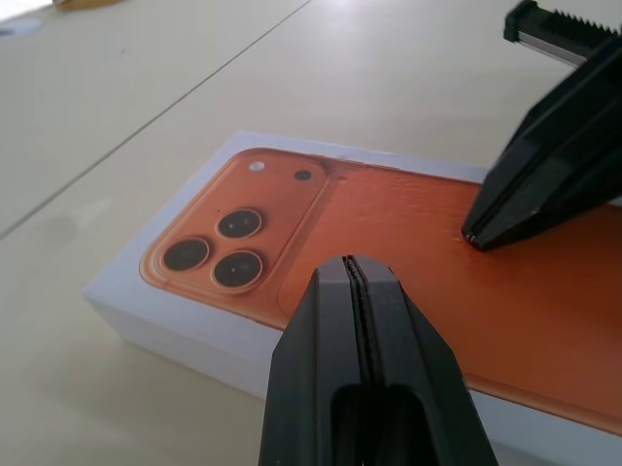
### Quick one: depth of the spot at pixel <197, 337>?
4.0 inches.

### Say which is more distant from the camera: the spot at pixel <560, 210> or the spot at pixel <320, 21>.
The spot at pixel <320, 21>.

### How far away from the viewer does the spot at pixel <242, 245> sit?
4.8 inches.

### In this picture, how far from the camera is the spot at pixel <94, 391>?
4.7 inches.

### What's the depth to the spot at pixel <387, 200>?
5.2 inches.

